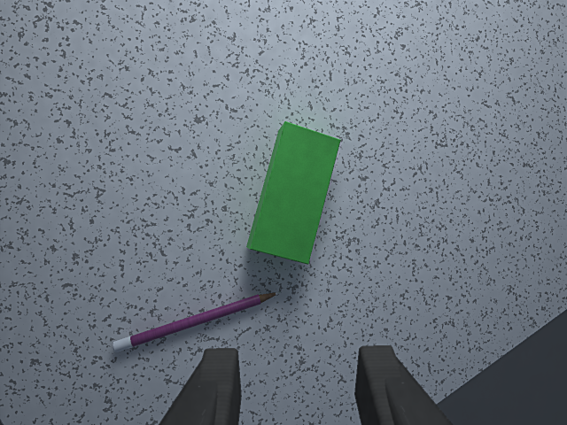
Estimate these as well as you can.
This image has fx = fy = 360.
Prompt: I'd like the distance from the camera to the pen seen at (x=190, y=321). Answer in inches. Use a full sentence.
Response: Seen from the camera, the pen seen at (x=190, y=321) lies at a depth of 10.9 inches.

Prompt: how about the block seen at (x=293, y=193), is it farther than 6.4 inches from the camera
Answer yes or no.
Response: yes

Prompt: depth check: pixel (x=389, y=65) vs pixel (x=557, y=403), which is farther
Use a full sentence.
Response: Comparing pixel (x=389, y=65) with pixel (x=557, y=403), the object at greater depth is pixel (x=557, y=403).

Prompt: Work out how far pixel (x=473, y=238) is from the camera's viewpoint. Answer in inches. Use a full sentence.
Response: The distance between the lens and pixel (x=473, y=238) is 13.3 inches.

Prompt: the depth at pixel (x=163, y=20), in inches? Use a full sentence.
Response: The z-distance from the camera to pixel (x=163, y=20) is 11.4 inches.

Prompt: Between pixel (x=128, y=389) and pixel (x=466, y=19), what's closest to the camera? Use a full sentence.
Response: Comparing how far pixel (x=128, y=389) and pixel (x=466, y=19) are from the camera, the nearer is pixel (x=128, y=389).

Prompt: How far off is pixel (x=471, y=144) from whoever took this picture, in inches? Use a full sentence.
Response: The picture puts pixel (x=471, y=144) at a depth of 13.4 inches.

